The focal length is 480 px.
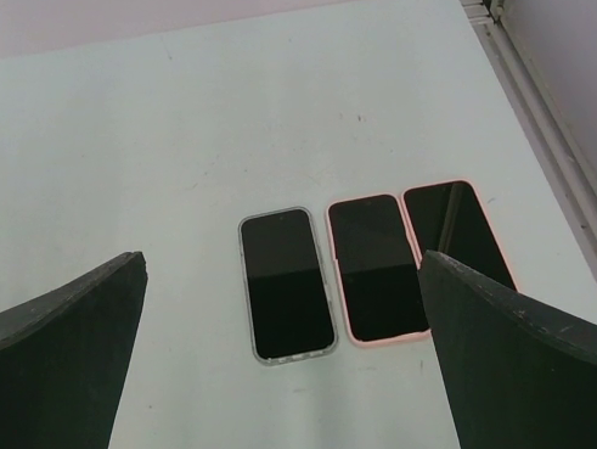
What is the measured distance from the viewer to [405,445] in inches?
14.53

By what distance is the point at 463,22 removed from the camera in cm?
62.3

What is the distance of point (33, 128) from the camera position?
60.5 centimetres

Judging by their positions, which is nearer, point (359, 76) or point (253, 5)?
point (359, 76)

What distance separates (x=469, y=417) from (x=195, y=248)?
395 millimetres

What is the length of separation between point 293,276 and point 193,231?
0.120 meters

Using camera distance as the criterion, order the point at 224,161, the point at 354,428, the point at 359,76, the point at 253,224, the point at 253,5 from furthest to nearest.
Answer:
the point at 253,5 → the point at 359,76 → the point at 224,161 → the point at 253,224 → the point at 354,428

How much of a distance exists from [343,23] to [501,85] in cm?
22.5

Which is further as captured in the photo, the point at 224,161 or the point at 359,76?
the point at 359,76

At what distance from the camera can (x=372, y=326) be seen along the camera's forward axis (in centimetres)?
41.2

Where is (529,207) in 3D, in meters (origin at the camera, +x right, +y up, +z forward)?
(0.225, 0.017, 0.467)

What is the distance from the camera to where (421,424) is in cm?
37.6

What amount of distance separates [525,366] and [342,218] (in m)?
0.386

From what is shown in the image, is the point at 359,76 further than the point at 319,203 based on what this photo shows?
Yes

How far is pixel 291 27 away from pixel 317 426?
0.515m

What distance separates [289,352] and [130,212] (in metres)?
0.238

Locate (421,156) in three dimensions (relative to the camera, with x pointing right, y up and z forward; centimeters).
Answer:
(13.2, 7.3, 51.3)

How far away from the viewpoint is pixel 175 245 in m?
0.486

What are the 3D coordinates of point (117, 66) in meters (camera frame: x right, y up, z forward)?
(-0.255, 0.223, 0.653)

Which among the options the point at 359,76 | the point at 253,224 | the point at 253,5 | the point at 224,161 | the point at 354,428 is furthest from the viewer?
the point at 253,5

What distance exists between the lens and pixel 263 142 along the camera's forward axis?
1.798ft

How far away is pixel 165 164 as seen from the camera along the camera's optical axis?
54.7cm

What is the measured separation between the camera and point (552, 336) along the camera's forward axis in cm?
8.4
